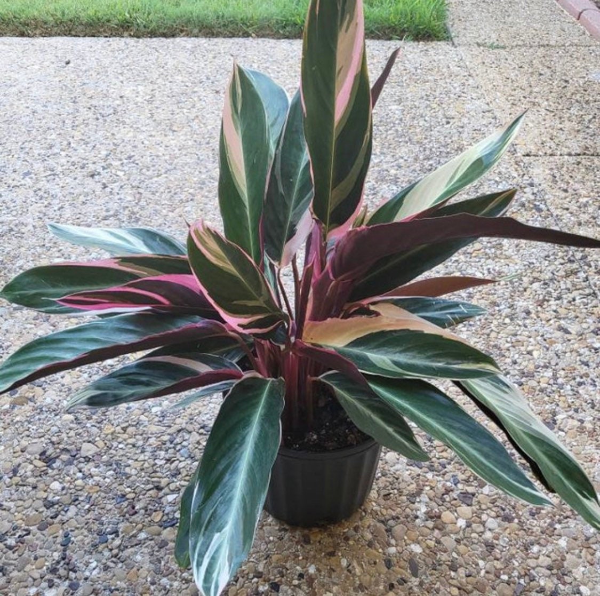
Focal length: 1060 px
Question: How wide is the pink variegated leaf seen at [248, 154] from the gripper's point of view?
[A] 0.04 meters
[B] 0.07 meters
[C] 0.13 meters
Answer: [B] 0.07 meters

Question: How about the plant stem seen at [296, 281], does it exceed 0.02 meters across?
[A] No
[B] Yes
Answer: [A] No

